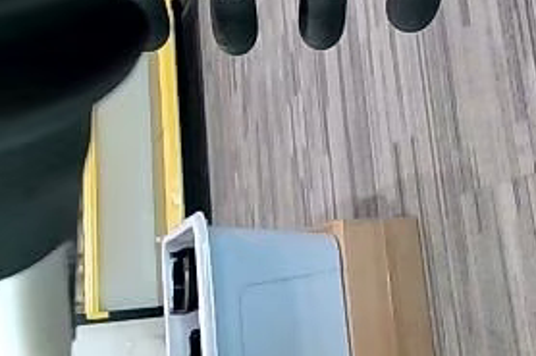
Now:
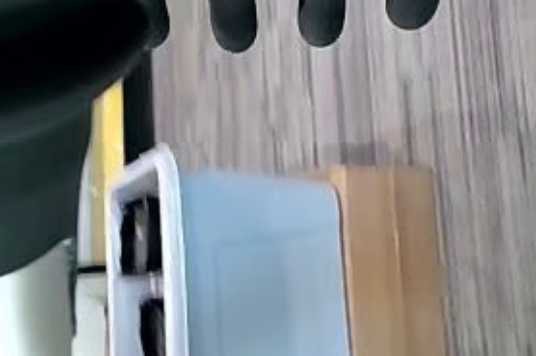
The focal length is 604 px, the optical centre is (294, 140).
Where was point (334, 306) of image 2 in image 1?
[336, 334]
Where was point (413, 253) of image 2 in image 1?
[403, 290]
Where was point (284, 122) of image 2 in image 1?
[311, 180]
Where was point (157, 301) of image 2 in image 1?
[196, 332]
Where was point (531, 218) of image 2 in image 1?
[486, 260]
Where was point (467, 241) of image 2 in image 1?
[445, 279]
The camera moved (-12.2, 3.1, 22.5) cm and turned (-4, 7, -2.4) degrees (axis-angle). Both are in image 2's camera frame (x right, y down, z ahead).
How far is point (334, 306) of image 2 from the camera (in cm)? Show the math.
In image 1: (336, 334)
Lens distortion: small
With the camera's turn undone = (336, 334) rotated by (4, -7, 2.4) degrees = (255, 288)
Shift in x = 255 - 334 = -79 px
Pixels from centre = 255 - 294 = -39 px
Depth = (focal length · move right - pixels from centre · move ahead) / shift = (604 · (-12.2) - (-39) · 22.5) / (-79) = (-7368.8 - (-877.5)) / (-79) = -6491.3 / (-79) = 82.2 cm
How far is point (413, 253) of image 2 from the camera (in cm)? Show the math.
In image 1: (403, 290)
Lens distortion: small
With the camera's turn undone = (403, 290) rotated by (4, -7, 2.4) degrees = (322, 247)
Shift in x = 322 - 413 = -91 px
Pixels from centre = 322 - 294 = 28 px
Depth = (focal length · move right - pixels from centre · move ahead) / shift = (604 · (-12.2) - 28 · 22.5) / (-91) = (-7368.8 - 630) / (-91) = -7998.8 / (-91) = 87.9 cm
